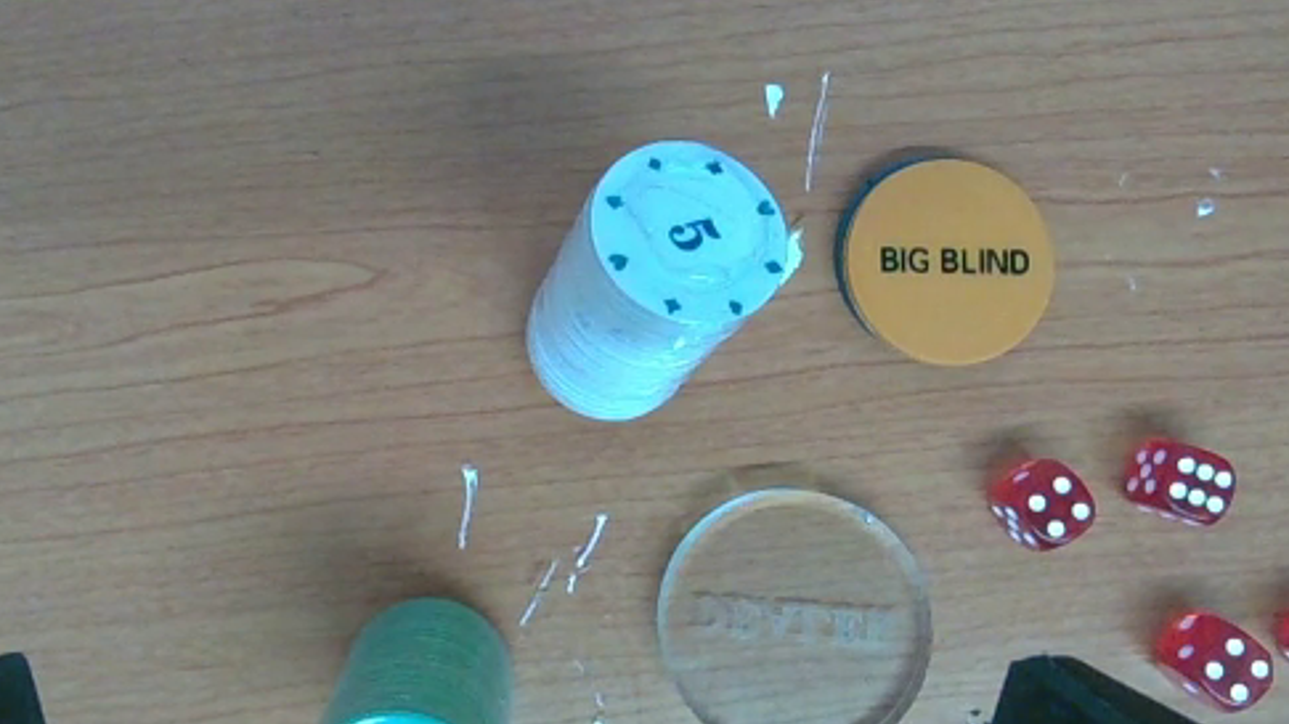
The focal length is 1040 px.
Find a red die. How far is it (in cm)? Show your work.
Pixel: (1218, 661)
Endpoints: (1186, 690), (1244, 632)
Apparent span = √((1244 − 1186)² + (690 − 632)²) = 82 px
Actual span ≈ 1.8 cm
Distance = focal length × actual span / apparent span = 1040 × 1.8 / 82 = 22.8 cm
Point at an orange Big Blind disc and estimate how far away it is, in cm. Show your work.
Pixel: (948, 263)
Endpoints: (873, 187), (1023, 337)
Apparent span = √((1023 − 873)² + (337 − 187)²) = 212 px
Actual span ≈ 4.9 cm
Distance = focal length × actual span / apparent span = 1040 × 4.9 / 212 = 24.0 cm
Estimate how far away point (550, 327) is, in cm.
22.0
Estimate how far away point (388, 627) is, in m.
0.225
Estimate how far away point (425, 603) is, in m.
0.234
